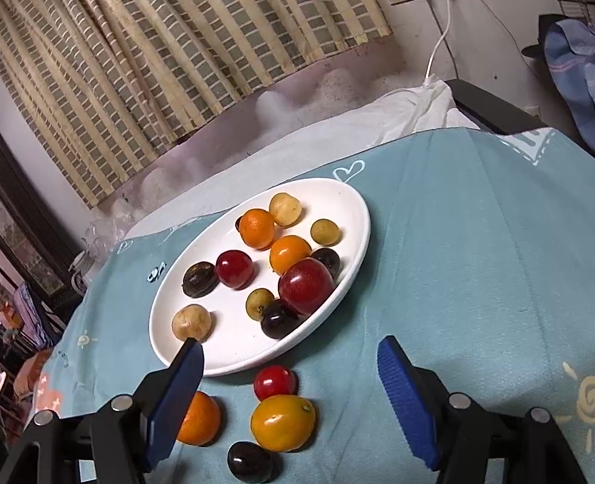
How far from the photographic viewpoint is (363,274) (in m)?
0.238

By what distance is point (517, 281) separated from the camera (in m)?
0.146

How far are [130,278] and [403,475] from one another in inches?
21.28

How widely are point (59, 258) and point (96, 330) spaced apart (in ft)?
4.106

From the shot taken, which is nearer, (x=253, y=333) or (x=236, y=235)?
(x=253, y=333)

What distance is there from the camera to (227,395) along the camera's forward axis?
0.718ft

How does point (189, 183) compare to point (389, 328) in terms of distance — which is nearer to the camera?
point (389, 328)

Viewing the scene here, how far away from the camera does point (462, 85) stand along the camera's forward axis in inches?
17.80

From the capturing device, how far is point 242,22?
740mm

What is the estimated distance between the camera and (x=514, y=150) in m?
0.251

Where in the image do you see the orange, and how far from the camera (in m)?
(199, 420), 0.182 m

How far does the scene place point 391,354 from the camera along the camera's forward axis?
0.101 m

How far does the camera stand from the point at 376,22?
68.7cm

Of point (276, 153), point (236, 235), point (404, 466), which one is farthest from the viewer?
point (276, 153)

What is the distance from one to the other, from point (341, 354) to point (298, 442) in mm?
71

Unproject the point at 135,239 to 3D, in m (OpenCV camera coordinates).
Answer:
(-0.408, -0.012, 0.687)

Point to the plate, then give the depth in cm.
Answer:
[361,238], 23.6 cm

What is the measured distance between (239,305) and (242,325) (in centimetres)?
2.9

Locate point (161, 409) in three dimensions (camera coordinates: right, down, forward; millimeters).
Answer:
(-38, 46, 68)

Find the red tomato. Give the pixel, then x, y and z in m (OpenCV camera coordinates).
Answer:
[275,382], at (-0.015, 0.094, 0.187)
